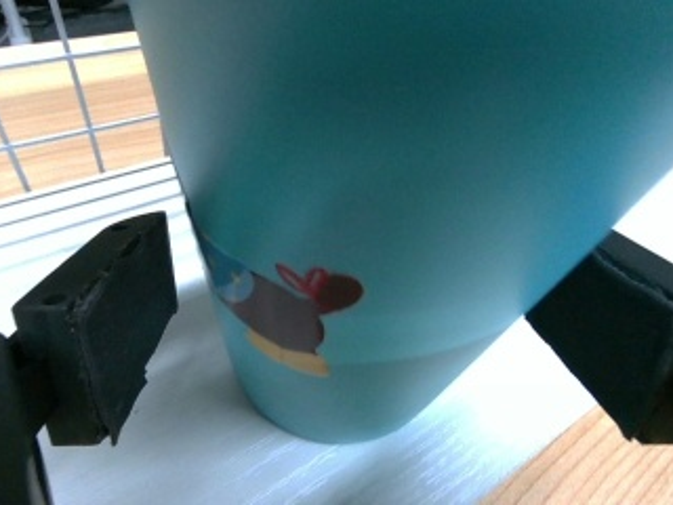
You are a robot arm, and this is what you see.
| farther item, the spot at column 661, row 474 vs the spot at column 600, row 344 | spot at column 661, row 474 |
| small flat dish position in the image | not in view |
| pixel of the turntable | not visible |
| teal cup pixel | column 400, row 177 |
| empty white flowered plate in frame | nope |
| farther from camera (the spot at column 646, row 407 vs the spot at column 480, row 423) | spot at column 480, row 423 |
